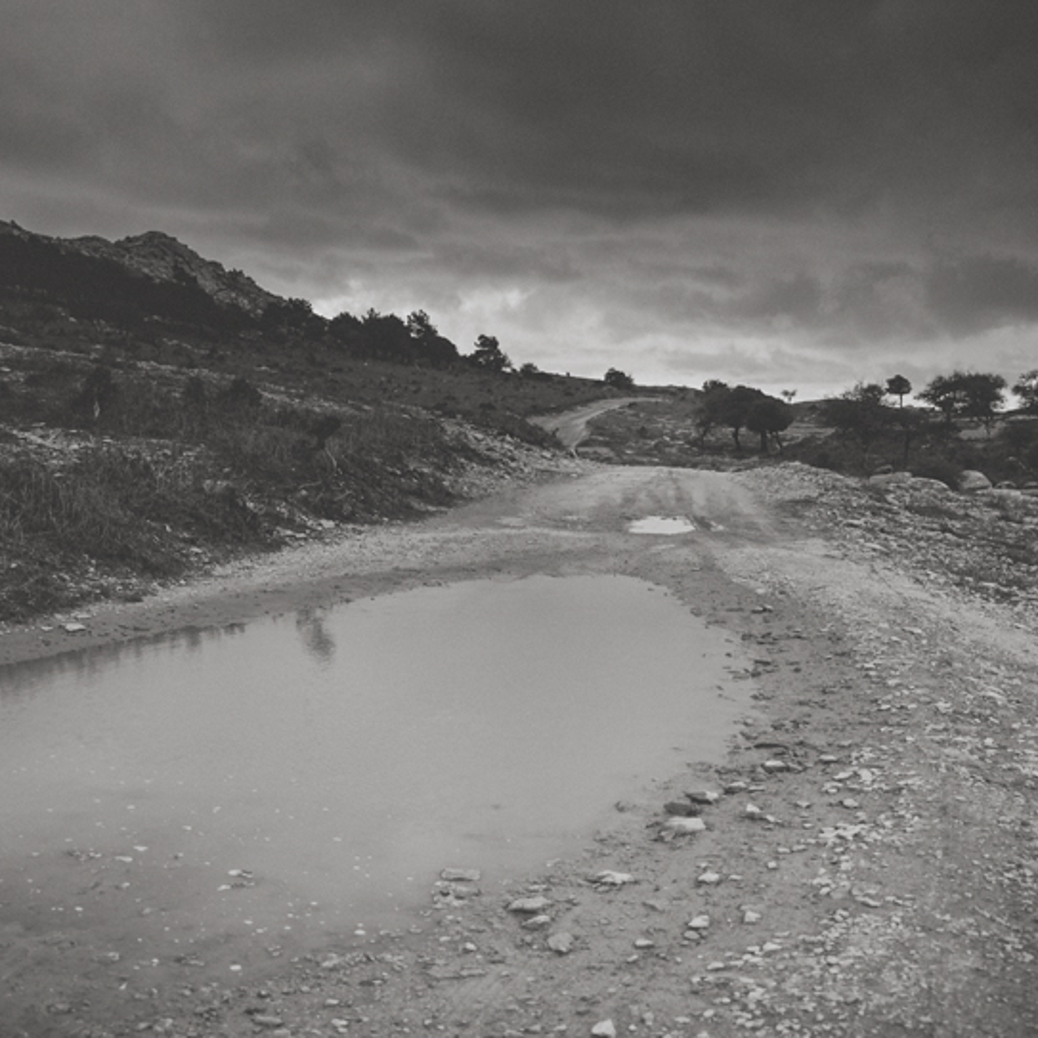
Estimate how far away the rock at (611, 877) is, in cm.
682.4
